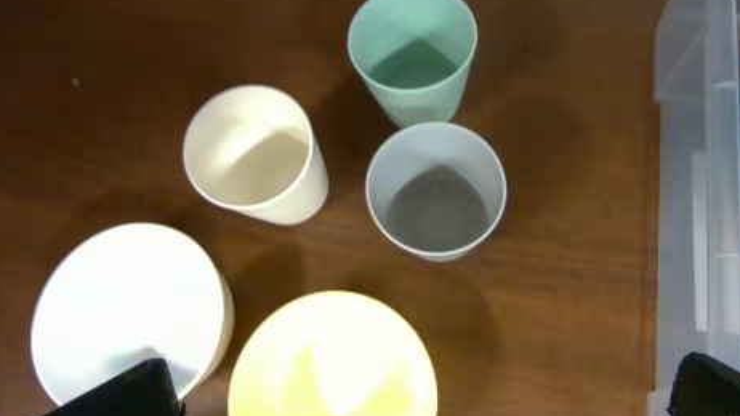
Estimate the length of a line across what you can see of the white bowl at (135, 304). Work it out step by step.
Actual span ≈ 11.9 cm
Edges: (34, 317), (231, 306)
Span in pixels = √((231 - 34)² + (317 - 306)²) = 197 px
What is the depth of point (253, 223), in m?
0.378
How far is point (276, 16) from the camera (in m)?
0.427
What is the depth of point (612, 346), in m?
0.338
